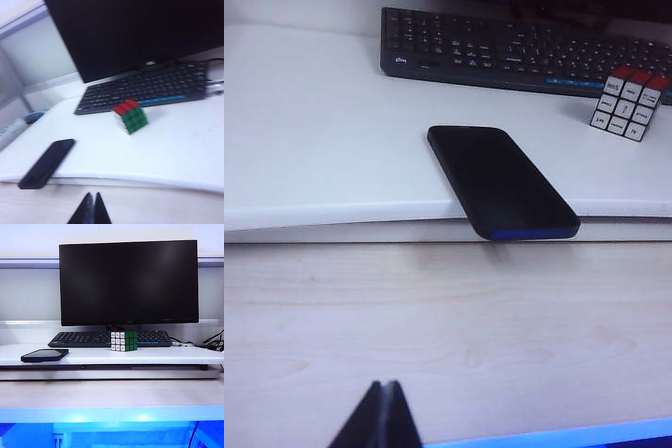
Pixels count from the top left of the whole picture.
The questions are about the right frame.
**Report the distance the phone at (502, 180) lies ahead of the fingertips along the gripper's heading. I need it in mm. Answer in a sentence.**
In the gripper's forward direction, the gap from the tips to the phone at (502, 180) measures 252mm.

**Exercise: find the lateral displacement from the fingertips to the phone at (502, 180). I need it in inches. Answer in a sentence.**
Lining my fingers up with the phone at (502, 180) takes a sideways move of 2.5in to the right.

